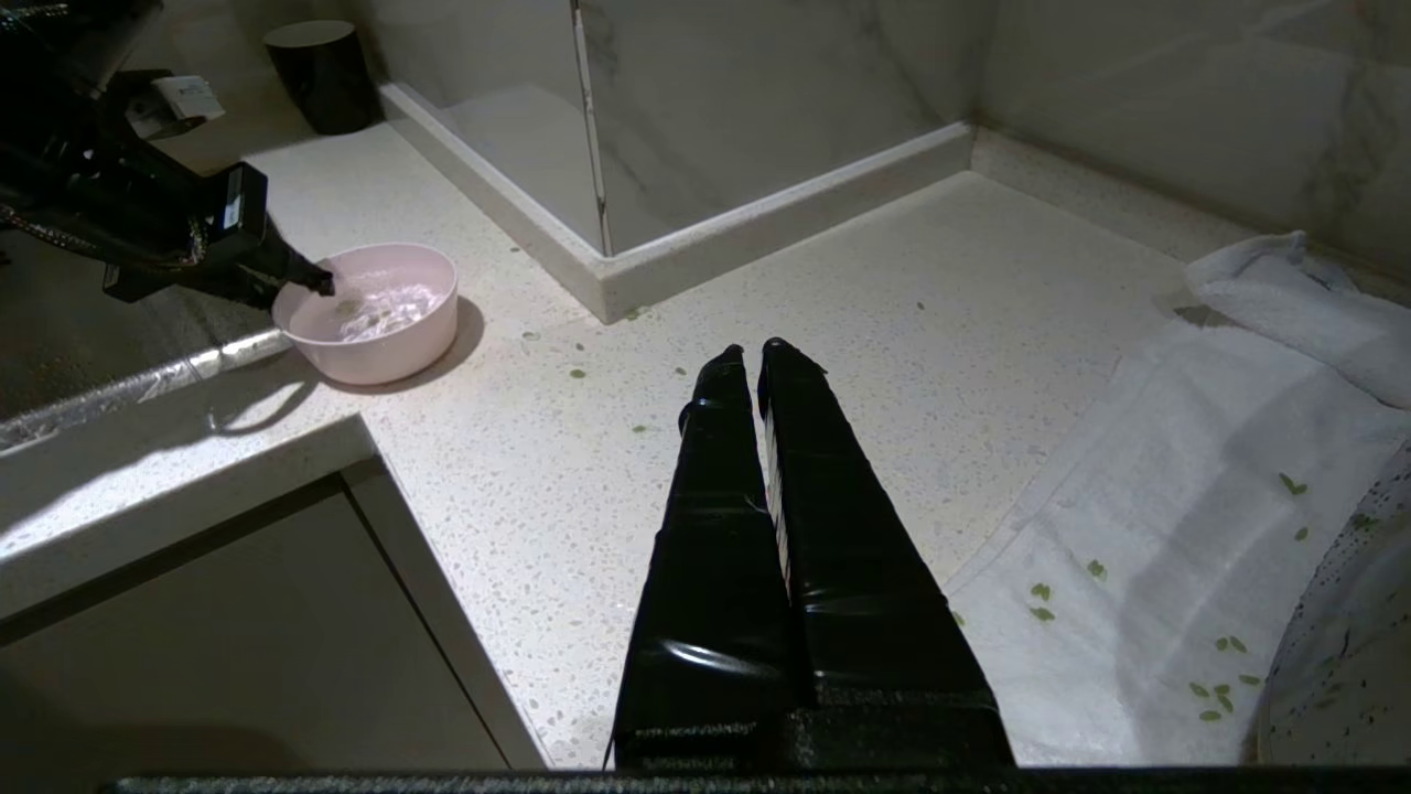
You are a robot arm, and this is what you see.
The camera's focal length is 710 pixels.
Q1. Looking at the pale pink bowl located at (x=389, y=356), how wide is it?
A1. Approximately 4.6 in.

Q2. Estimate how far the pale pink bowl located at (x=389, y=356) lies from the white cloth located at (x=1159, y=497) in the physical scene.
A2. Approximately 18.3 in.

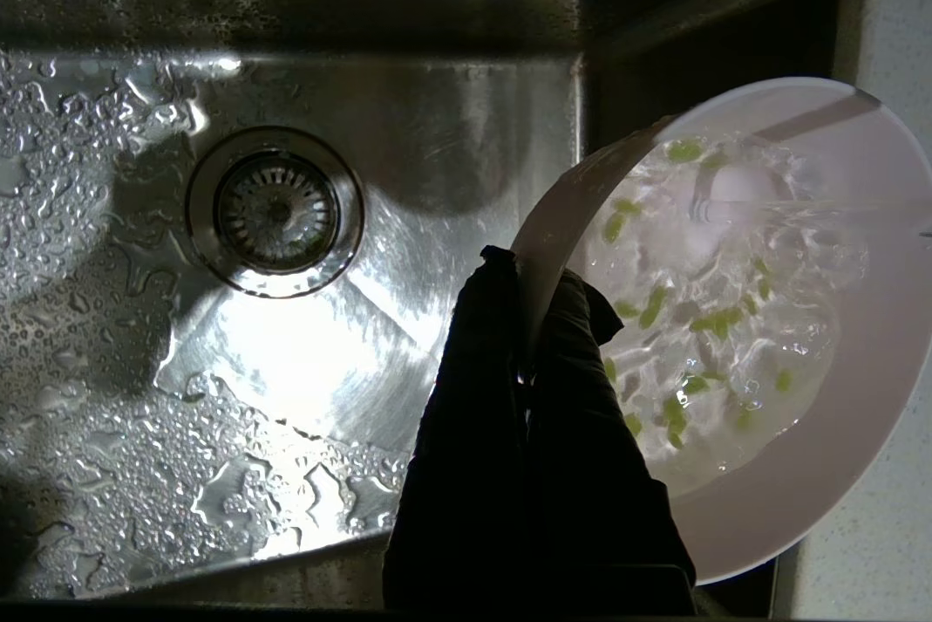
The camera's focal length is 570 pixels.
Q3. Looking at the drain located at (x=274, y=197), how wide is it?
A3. Approximately 4.5 in.

